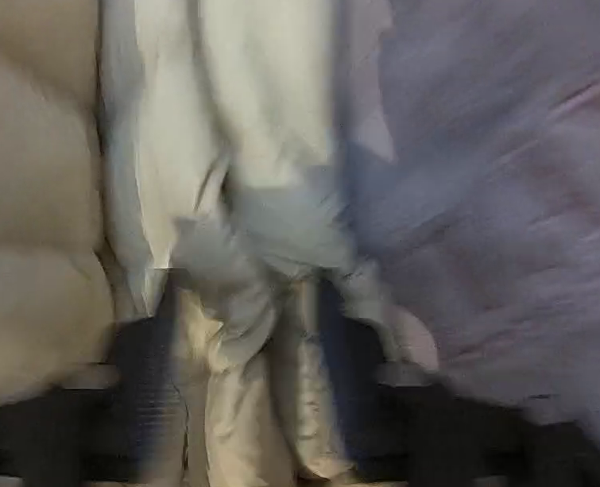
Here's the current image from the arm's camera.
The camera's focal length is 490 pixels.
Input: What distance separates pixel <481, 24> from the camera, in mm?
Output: Approx. 80 mm.
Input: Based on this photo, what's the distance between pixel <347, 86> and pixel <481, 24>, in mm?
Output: Approx. 34 mm.
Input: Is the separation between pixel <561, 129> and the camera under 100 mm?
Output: Yes.
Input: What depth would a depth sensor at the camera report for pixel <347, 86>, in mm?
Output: Approx. 104 mm.
